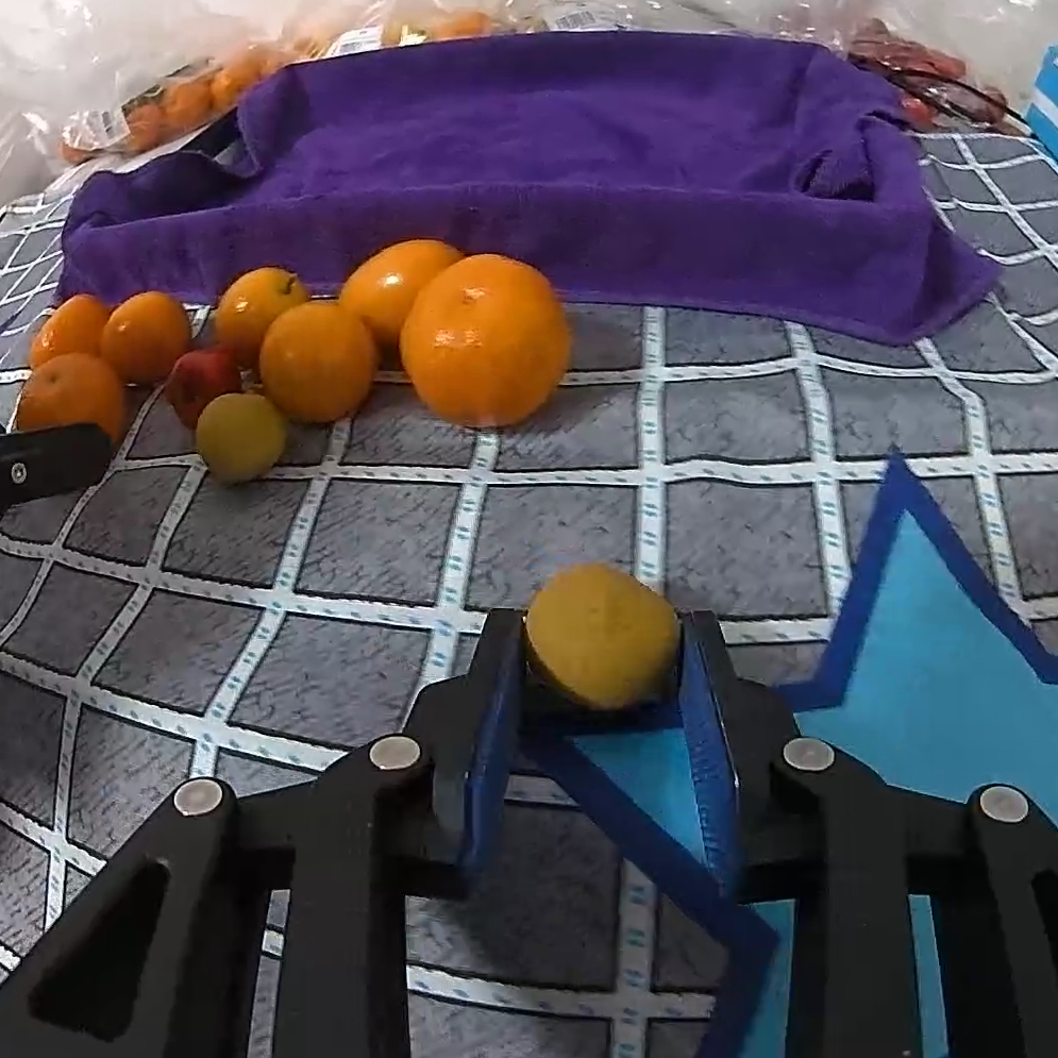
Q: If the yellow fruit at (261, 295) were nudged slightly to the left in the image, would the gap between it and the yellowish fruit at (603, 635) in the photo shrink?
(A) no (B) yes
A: (A)
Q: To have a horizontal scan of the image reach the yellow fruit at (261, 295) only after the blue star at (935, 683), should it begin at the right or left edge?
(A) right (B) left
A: (A)
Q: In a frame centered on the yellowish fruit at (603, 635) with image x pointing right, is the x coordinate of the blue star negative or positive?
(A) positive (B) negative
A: (A)
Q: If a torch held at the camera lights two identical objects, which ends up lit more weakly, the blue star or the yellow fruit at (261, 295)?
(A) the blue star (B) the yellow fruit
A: (B)
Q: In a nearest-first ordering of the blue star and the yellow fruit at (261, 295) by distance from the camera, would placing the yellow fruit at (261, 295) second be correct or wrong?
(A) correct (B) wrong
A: (A)
